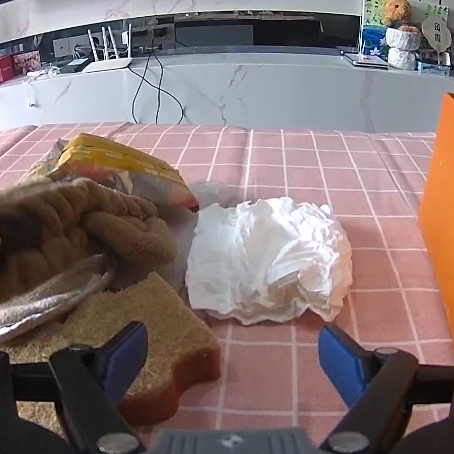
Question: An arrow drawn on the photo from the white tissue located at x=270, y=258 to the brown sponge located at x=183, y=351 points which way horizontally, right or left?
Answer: left

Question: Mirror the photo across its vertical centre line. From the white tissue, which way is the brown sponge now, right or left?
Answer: right

